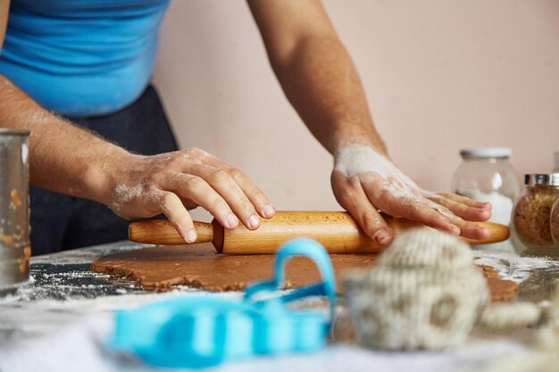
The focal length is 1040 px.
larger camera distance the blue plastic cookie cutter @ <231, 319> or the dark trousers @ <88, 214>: The dark trousers.
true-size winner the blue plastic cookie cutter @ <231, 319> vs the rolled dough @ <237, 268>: The rolled dough.
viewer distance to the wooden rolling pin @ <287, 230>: 103.8 centimeters.
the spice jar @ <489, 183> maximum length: 13.9 centimeters.
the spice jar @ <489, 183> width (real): 8.4 centimeters.
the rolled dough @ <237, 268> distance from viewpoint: 94.4 centimeters.
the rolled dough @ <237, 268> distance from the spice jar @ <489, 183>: 51.4 centimeters.
